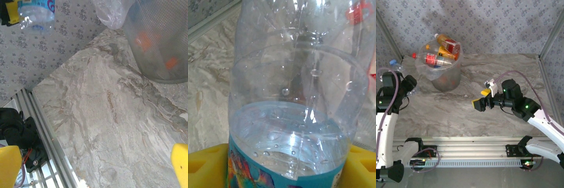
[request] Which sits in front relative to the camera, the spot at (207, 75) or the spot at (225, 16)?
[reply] the spot at (207, 75)
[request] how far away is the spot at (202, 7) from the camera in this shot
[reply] 16.7 inches
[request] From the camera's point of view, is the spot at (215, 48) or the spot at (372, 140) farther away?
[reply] the spot at (215, 48)
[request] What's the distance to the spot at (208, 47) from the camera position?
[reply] 16.0 inches
